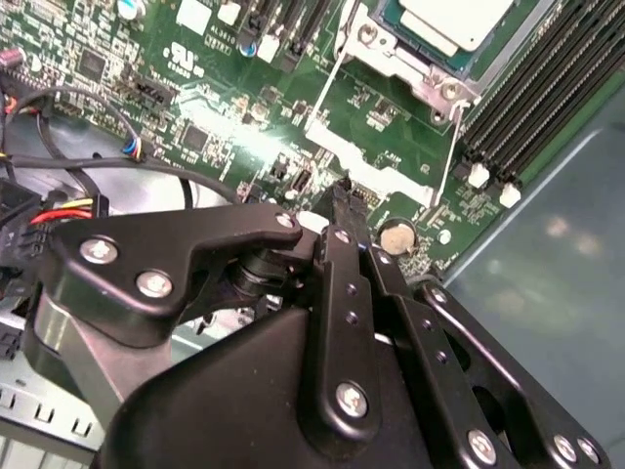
[request] If I'm looking through this camera, how far away is the surface at (577, 114)?
1: 0.367m
2: 1.451m
3: 0.184m
4: 0.730m
[reply] 3
[request] How far is the surface at (381, 101) from where the picture was taken?
1: 0.316m
2: 0.066m
3: 0.111m
4: 0.187m
[reply] 4
[request] Tell me the distance from the camera to the surface at (576, 353).
1: 0.145m
2: 0.646m
3: 0.238m
4: 0.392m
[reply] 3
